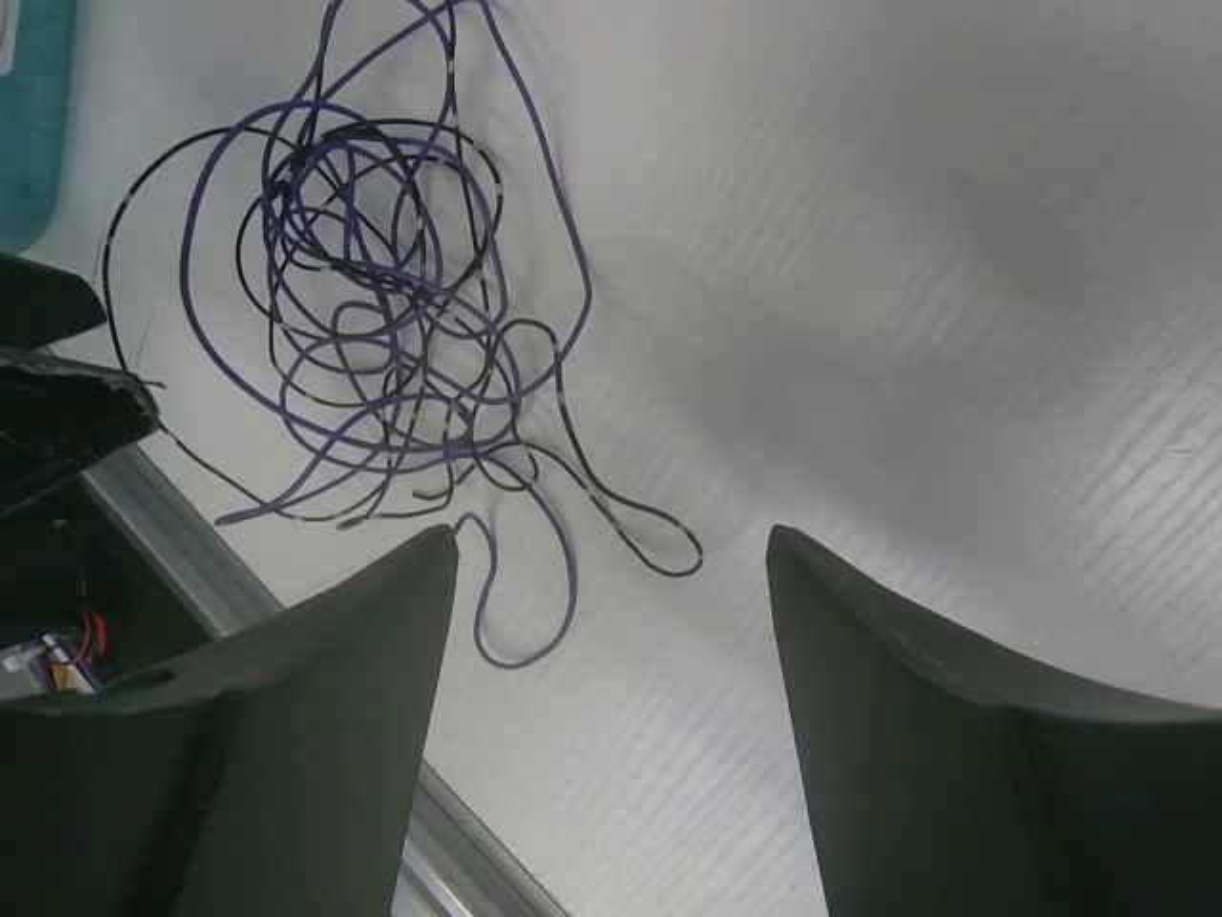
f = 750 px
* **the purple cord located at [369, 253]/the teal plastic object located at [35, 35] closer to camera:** the purple cord
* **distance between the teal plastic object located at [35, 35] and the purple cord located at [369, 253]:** 17.3 cm
